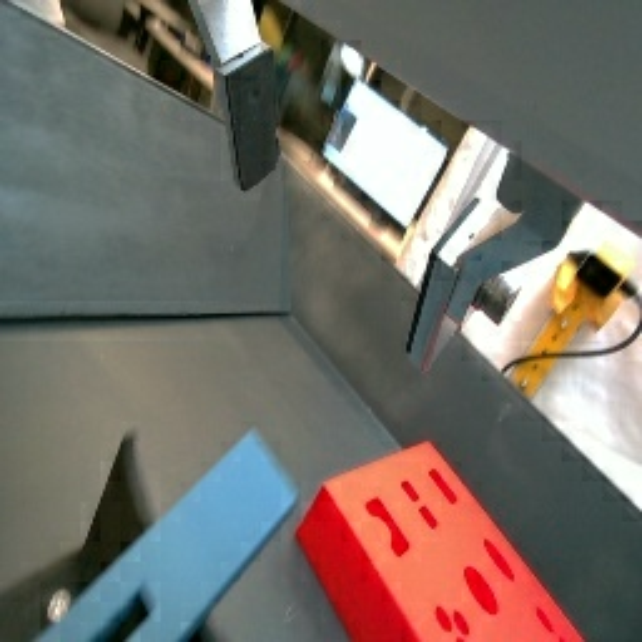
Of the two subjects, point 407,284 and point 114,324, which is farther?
point 407,284

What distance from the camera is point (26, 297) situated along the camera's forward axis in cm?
31.8

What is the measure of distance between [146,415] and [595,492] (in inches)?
20.19

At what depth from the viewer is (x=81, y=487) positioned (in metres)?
0.258

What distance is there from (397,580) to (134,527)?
7.61 inches

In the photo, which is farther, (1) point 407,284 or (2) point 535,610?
(1) point 407,284

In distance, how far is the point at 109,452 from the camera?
288 mm

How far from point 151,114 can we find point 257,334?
239 millimetres

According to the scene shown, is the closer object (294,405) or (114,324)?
(114,324)

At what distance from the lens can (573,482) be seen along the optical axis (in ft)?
1.576

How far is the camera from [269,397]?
0.457 meters

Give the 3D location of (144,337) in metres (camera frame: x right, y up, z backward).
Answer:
(-0.173, -0.013, -0.397)

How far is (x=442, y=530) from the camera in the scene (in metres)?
0.377

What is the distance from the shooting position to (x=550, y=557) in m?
0.480

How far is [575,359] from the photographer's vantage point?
1.878 feet

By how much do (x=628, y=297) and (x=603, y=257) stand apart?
0.200ft

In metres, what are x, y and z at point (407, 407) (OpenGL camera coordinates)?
(0.135, -0.094, -0.565)

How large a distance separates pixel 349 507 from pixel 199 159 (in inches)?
14.70

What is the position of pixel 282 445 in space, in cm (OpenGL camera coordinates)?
(-3.3, -9.8, -41.1)

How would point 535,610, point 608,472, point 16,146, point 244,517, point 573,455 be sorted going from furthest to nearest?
point 608,472
point 573,455
point 535,610
point 16,146
point 244,517

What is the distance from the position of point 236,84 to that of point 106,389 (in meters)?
0.258

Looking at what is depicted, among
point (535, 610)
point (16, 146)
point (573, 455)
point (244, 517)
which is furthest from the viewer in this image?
point (573, 455)

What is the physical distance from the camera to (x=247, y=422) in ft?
1.324
